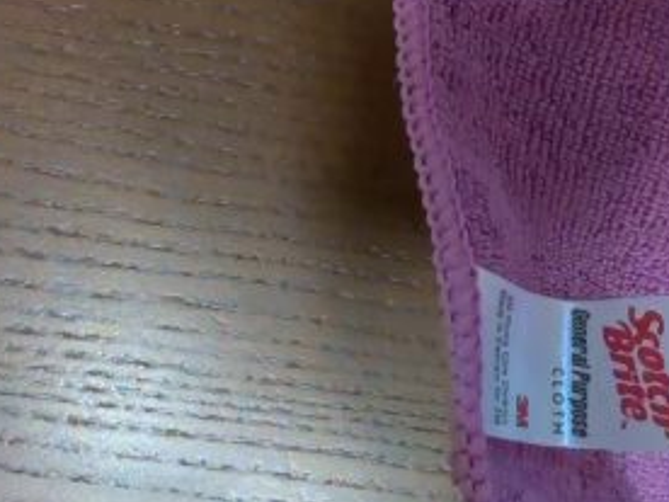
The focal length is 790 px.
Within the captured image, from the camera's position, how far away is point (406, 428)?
14.3 cm

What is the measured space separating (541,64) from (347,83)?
1.25 inches

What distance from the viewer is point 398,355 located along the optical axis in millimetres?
140

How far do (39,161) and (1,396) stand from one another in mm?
41

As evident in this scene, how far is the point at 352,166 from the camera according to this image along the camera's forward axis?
135 mm

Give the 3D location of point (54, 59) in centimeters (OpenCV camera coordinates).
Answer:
(-4.2, -3.0, 13.3)

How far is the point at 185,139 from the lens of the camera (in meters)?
0.14

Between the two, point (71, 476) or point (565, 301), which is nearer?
point (565, 301)

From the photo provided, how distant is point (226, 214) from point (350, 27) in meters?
0.04

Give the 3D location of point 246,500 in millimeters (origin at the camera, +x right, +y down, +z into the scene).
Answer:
(-16, 46, 146)

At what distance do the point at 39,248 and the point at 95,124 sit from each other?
0.074 ft

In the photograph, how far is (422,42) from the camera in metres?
0.12

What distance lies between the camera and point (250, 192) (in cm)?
13.6

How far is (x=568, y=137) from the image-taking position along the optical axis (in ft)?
0.41

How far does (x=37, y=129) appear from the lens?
0.445 ft

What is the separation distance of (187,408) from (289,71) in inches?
2.39

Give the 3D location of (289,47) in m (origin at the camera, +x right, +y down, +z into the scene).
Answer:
(-0.007, -0.033, 0.132)

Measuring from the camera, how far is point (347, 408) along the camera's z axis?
14.3cm

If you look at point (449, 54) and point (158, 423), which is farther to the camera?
point (158, 423)

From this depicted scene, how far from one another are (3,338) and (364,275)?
6.1 centimetres
